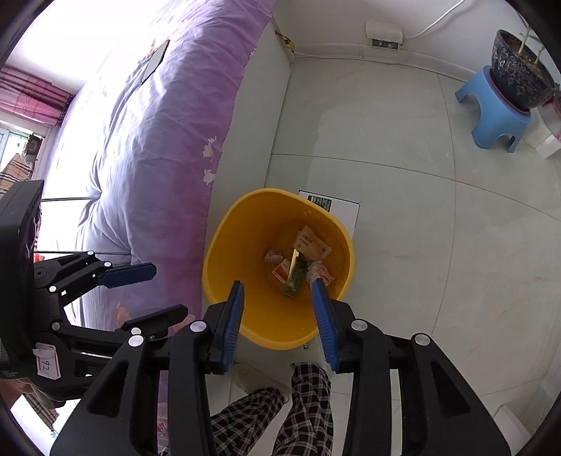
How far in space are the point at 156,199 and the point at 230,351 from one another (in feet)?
0.930

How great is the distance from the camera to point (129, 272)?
15.4cm

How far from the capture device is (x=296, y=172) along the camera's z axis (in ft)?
2.284

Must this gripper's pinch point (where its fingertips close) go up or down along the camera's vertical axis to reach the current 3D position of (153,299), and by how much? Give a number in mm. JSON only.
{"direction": "down", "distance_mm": 73}

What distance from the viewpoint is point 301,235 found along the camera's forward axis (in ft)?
1.557

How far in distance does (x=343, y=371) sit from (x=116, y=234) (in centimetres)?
38.0

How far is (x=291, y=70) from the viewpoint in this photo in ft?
2.461

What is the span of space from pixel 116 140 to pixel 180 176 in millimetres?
197

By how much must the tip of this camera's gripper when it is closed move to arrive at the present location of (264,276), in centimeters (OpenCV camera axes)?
(-3.8, 7.1, 37.0)

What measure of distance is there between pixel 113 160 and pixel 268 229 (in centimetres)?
35.7

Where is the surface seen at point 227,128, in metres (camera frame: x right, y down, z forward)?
(-0.101, -0.195, 0.372)

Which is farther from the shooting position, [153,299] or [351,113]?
[351,113]

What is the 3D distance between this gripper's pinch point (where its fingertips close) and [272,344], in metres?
0.201

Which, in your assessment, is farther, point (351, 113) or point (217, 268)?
point (351, 113)

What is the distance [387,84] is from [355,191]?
0.484 meters

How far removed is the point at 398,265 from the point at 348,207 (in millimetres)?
243

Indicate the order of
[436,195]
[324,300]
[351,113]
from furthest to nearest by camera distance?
[351,113], [436,195], [324,300]

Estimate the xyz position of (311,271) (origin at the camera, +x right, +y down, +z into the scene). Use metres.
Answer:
(0.070, 0.091, 0.474)

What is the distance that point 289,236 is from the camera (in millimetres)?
500

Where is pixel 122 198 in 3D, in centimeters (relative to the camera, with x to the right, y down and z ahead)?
(-24.7, -5.1, 27.1)

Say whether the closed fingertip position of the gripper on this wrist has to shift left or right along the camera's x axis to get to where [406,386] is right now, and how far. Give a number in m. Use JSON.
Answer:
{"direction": "right", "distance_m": 0.047}

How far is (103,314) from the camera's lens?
0.270 meters

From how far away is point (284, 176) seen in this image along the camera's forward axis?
0.706 metres

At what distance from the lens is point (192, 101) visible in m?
0.296

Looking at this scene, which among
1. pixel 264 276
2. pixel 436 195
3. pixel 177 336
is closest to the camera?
pixel 177 336

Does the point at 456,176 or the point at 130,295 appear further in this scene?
the point at 456,176

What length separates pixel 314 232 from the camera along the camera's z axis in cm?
47.5
